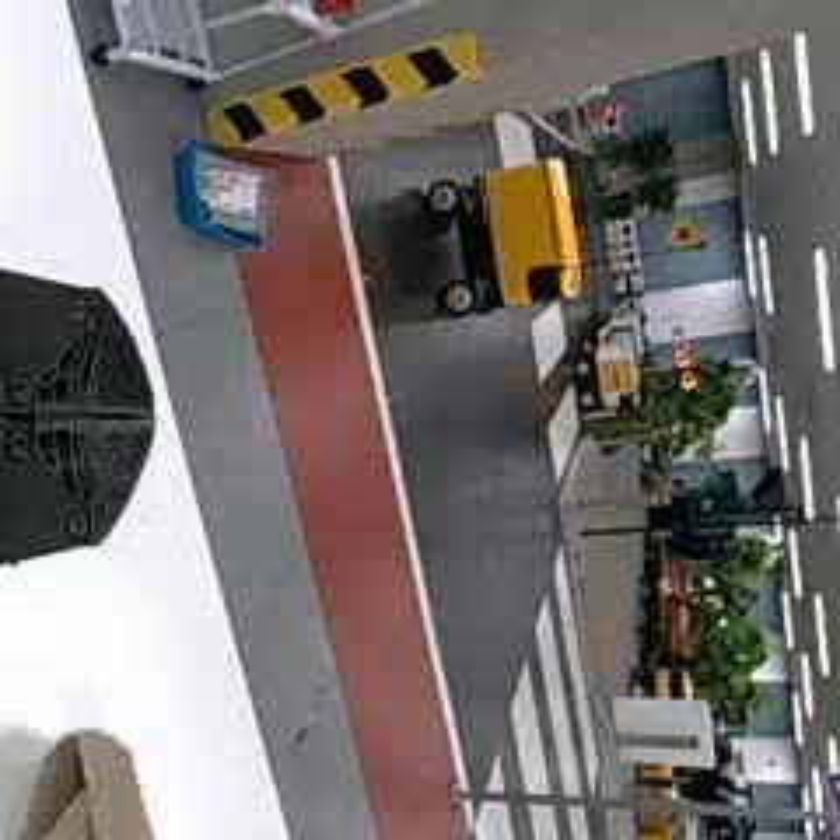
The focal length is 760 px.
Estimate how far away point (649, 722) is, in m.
7.020
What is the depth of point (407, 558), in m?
3.258
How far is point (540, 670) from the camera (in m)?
5.283
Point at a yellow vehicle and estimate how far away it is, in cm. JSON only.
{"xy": [512, 215], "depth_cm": 393.9}
